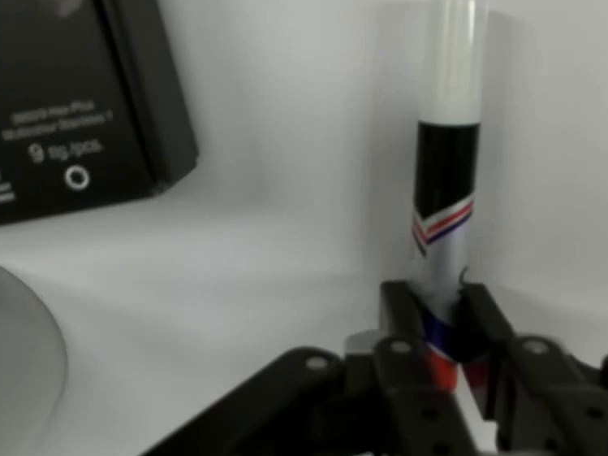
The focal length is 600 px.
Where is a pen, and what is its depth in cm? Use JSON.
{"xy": [454, 42], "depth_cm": 14.0}
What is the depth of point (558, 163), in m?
0.162
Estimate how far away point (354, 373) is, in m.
0.127
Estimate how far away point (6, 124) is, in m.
0.128
